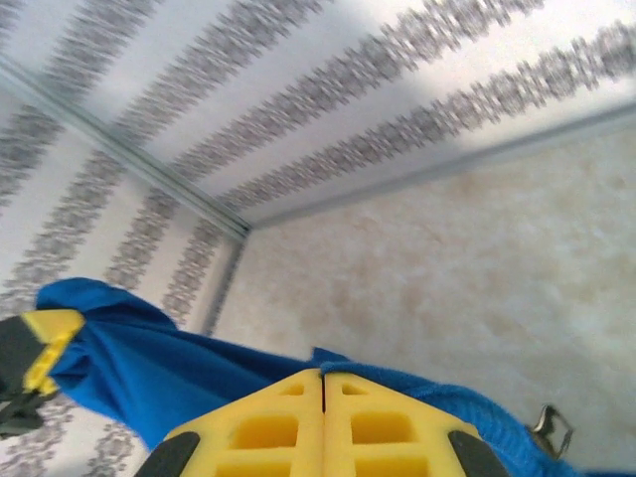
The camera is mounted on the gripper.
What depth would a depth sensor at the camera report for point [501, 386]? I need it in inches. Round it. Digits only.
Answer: 16
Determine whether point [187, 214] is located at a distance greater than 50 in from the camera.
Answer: no
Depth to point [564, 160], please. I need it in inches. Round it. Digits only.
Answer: 20
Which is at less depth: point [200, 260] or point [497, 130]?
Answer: point [497, 130]
